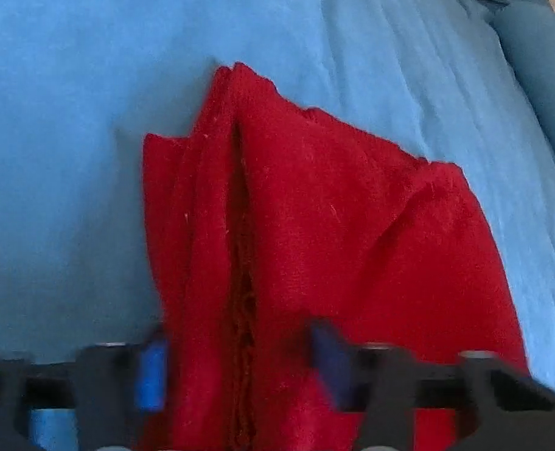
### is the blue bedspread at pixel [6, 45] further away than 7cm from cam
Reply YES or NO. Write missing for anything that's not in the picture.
YES

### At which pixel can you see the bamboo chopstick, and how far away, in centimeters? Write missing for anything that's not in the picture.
missing

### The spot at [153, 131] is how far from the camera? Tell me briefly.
Maybe 17.4cm.

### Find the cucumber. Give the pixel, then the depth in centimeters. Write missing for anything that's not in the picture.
missing

